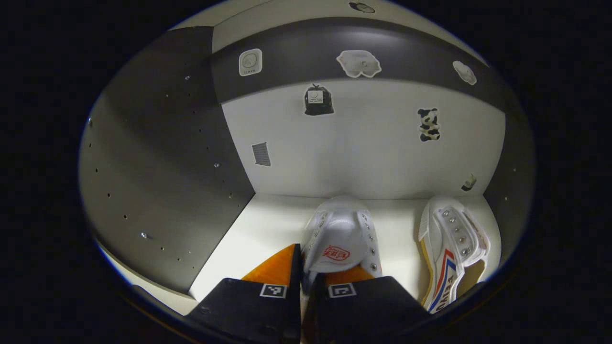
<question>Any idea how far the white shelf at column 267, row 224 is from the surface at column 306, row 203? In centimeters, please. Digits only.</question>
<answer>7.5</answer>
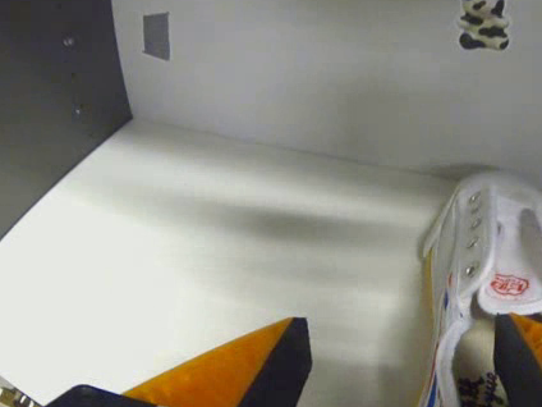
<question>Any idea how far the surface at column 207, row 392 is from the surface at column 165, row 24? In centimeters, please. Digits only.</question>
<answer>29.8</answer>
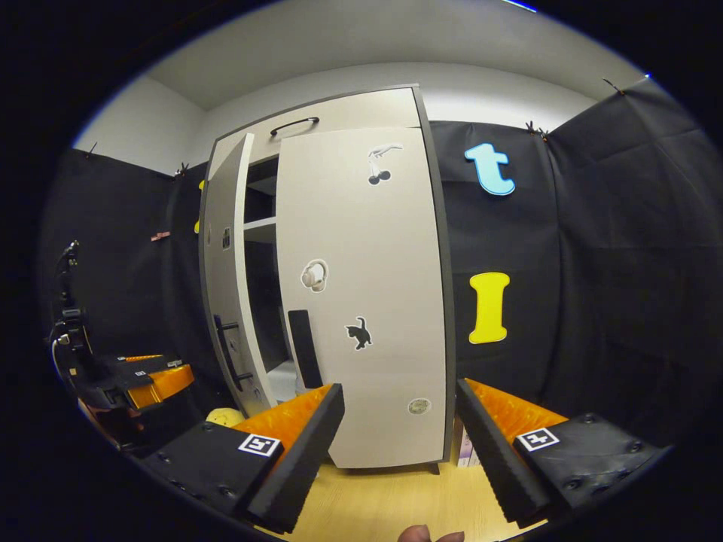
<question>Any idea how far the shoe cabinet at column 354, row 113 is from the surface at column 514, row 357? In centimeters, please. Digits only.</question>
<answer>116.7</answer>
